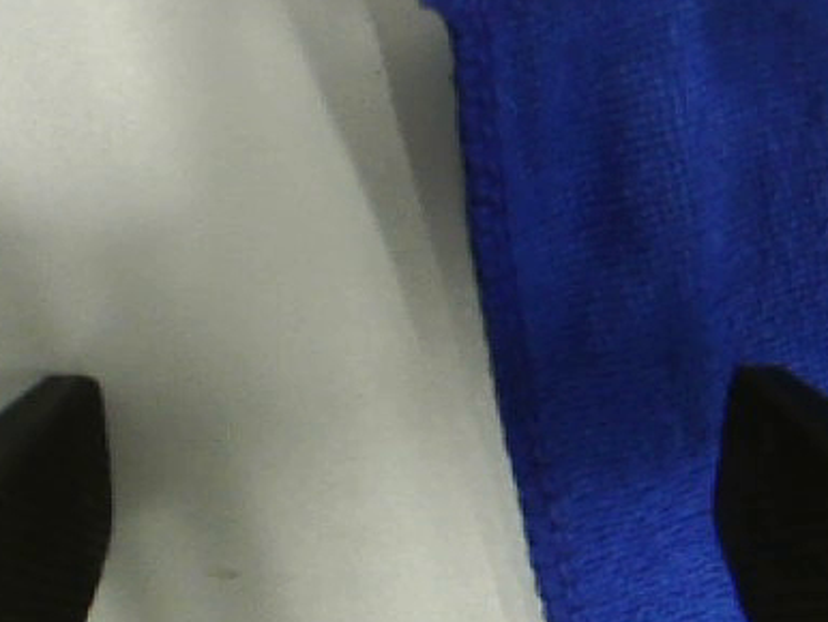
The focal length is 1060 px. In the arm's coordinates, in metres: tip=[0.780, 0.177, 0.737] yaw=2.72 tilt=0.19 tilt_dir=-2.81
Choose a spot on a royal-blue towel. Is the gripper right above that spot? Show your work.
Royal-blue towel: at (736, 161)
Where the gripper would land: (393, 397)
Gap right in the image ≈ 0.043 m
Gap up in the image ≈ 0.030 m
Image right, in the arm's axes = (cos(yaw), sin(yaw)) = (cos(2.72), sin(2.72)) = (-0.912, 0.409)
Image up, in the arm's axes = (-sin(yaw), cos(yaw)) = (-0.409, -0.912)
Move = gap right × image right + gap up × image up = 0.043 × (-0.912, 0.409) + 0.030 × (-0.409, -0.912) = (-0.051, -0.010) m
Goal = tip + move = (0.780, 0.177) + (-0.051, -0.010) = (0.729, 0.167) m
Length of the move = √((-0.051)² + (-0.010)²) = 0.052 m
Lined up (within 0.02 m)? 0.052 ≥ 0.02, so no
